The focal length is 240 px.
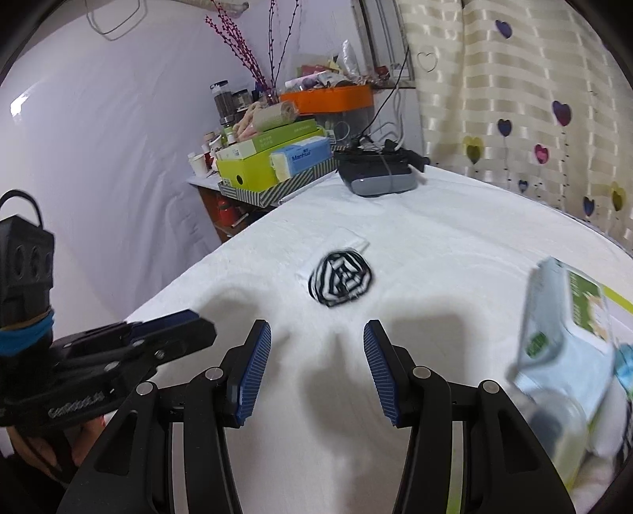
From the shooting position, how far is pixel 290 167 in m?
0.495

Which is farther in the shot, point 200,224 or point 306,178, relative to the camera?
point 200,224

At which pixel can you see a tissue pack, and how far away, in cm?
(301, 156), 50.2 cm

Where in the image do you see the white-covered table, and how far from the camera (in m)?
(454, 228), 0.308 m

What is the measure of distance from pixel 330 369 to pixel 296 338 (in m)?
0.048

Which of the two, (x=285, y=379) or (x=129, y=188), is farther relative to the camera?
(x=129, y=188)

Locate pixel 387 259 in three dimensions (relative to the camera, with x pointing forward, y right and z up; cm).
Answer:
(29.1, 9.0, 0.7)

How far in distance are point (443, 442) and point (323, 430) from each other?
0.145 metres

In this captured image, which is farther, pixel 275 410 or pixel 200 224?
pixel 200 224

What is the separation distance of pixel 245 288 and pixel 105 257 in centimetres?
100.9

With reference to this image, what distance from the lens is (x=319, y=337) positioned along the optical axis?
22.8 cm

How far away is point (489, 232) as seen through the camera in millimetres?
287

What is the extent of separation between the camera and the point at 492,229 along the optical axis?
29.0 centimetres

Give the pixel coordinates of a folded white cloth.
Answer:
(347, 238)

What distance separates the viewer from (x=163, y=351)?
0.106m

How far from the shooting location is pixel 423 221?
33.5 cm

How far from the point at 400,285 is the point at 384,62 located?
0.797 m

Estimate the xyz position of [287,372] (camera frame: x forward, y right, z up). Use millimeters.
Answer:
(205, -25, -97)

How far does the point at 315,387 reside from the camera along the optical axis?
7.47 inches

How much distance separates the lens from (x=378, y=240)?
32.1cm

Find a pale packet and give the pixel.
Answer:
(561, 335)
